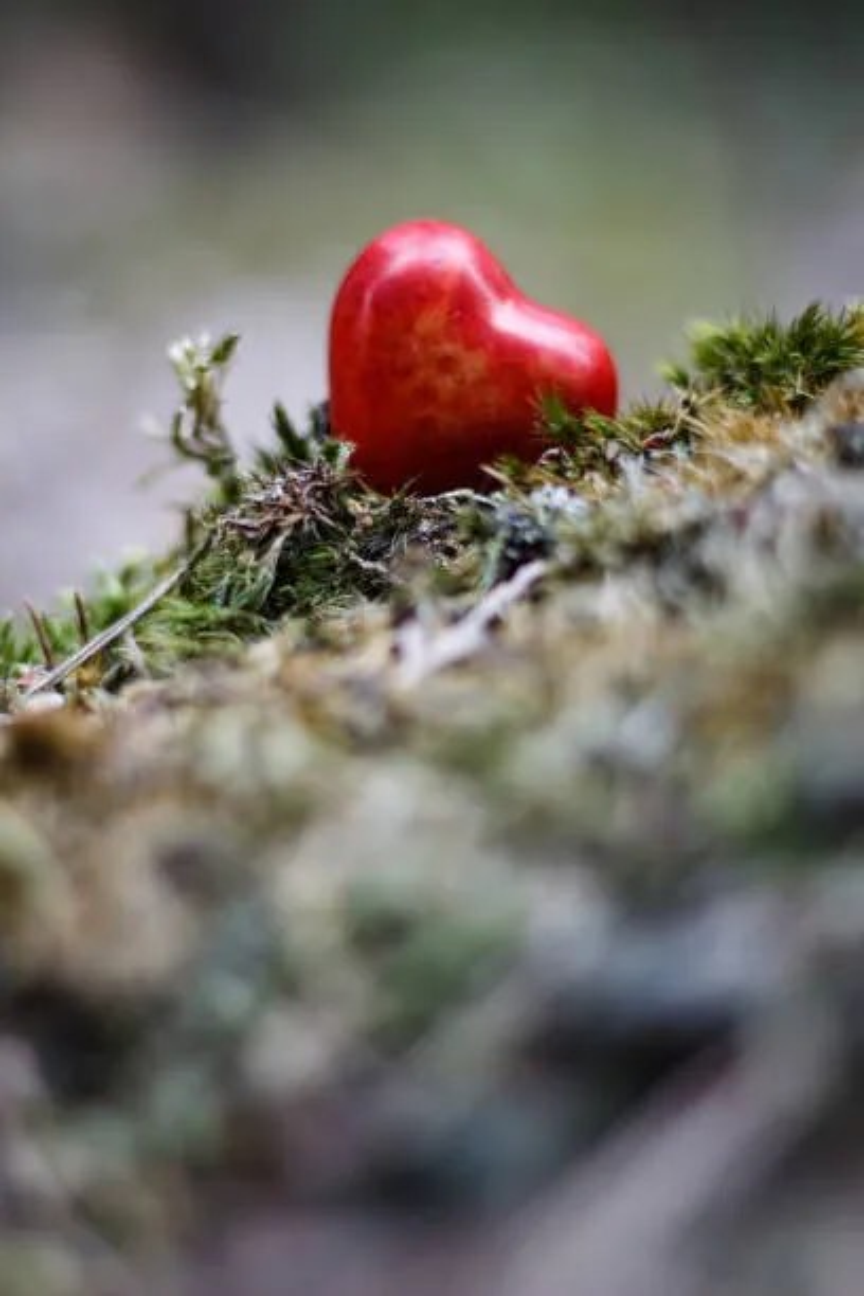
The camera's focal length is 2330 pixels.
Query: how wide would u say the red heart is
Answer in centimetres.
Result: 3.9 centimeters
